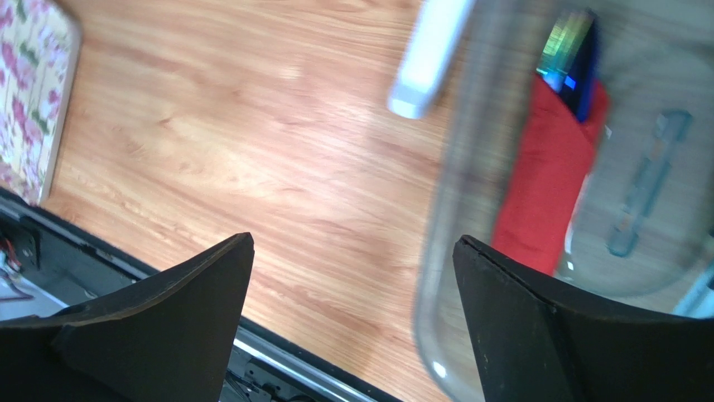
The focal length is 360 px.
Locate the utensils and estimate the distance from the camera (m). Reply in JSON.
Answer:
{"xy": [578, 58], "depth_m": 0.234}

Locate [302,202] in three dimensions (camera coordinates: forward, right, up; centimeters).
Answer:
(36.6, -5.1, -0.3)

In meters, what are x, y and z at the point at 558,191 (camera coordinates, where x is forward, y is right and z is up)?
(0.253, 0.146, 0.006)

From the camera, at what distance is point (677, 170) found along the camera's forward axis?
240mm

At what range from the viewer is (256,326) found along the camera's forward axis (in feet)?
1.447

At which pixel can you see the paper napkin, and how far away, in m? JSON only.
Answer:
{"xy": [545, 192], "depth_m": 0.256}

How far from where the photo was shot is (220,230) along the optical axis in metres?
0.420

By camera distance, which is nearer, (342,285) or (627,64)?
(627,64)

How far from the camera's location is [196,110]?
386mm

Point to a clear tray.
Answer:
(444, 251)

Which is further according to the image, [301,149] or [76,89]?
[76,89]

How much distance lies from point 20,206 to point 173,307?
0.692m

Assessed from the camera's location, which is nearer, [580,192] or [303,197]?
[580,192]

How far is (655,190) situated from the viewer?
248 mm

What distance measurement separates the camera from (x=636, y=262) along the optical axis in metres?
0.265

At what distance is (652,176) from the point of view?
0.247 metres

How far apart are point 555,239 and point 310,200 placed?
0.710ft

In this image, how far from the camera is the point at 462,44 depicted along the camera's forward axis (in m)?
0.272

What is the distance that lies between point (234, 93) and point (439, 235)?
0.804 feet

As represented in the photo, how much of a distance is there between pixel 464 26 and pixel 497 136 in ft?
0.282
